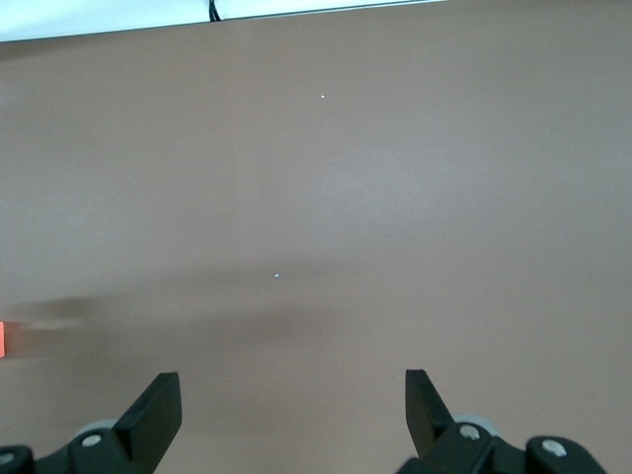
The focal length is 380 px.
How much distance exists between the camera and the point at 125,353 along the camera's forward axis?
25.36 inches

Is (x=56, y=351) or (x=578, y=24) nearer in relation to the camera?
(x=578, y=24)

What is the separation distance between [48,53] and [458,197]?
0.71 metres

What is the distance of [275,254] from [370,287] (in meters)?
0.17

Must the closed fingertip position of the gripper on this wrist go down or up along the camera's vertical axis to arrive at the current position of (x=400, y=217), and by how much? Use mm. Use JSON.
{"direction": "up", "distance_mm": 93}

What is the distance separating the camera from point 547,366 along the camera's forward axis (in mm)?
619

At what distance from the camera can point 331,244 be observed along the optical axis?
2.042 feet

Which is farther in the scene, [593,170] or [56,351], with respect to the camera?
[56,351]

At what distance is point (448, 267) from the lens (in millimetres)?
617

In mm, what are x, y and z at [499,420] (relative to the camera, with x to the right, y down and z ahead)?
(298, 300, 626)

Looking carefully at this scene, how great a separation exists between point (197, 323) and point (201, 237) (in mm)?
144

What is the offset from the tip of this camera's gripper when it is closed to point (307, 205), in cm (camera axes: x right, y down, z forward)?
(-0.7, -11.3, 45.7)

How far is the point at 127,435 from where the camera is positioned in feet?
0.37

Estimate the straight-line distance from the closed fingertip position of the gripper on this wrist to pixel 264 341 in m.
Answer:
0.49

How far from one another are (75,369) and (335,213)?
518 mm

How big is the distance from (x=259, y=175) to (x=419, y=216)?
26.7 centimetres

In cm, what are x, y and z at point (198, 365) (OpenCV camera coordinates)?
(-20.1, 21.4, 64.1)

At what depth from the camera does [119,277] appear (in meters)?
0.64

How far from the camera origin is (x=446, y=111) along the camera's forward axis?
604 mm

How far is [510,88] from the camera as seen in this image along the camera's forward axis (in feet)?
1.96

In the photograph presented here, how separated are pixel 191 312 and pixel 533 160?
60.9 centimetres

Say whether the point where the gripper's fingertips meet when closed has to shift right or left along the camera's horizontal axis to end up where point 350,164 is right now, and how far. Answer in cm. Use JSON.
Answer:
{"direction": "right", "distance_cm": 6.1}

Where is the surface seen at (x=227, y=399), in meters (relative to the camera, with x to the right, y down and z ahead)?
(-0.153, 0.272, 0.642)

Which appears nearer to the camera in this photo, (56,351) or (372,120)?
(372,120)

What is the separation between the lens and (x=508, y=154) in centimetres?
60.4
